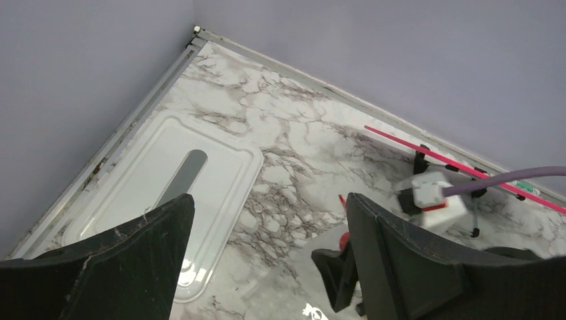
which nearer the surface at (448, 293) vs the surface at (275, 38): the surface at (448, 293)
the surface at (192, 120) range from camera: 21.4 inches
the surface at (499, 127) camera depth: 25.3 inches
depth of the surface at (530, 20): 18.1 inches
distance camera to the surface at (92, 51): 16.0 inches
